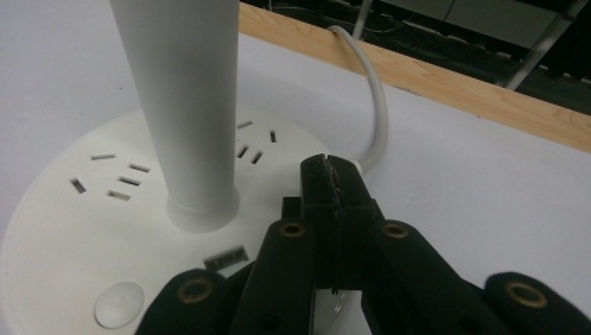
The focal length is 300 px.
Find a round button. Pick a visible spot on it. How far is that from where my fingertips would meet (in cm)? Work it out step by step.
Where the fingertips would meet: at (318, 185), depth ~ 11.2 cm
Round button: at (120, 304), depth ~ 8.2 cm
Ahead = object depth - fingertip depth = 8.2 - 11.2 = -3.0 cm
Right of the fingertips ~ -5.6 cm
Down from the fingertips ~ 3.1 cm
Distance = sqrt(ahead**2 + right**2 + down**2) = sqrt((-3.0)**2 + (-5.6)**2 + 3.1**2) = 7.1 cm
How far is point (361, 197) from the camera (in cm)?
7.9
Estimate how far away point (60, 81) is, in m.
0.178
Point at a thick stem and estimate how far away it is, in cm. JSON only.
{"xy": [188, 105], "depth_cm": 6.4}
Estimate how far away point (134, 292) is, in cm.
8.4
